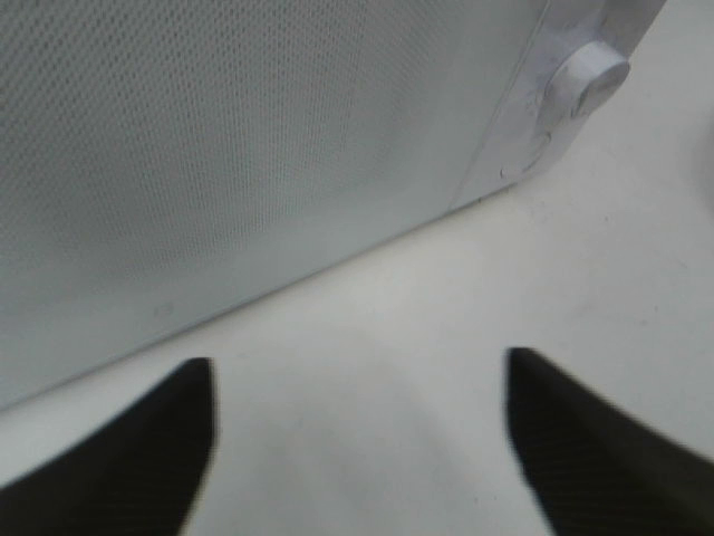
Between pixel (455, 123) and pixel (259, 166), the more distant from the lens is pixel (455, 123).
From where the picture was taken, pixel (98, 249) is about 193 millimetres away.
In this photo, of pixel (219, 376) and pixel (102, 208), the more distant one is pixel (219, 376).
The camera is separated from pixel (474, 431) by 282 millimetres.
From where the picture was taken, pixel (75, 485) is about 73 millimetres away.
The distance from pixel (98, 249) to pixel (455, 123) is 150 millimetres.
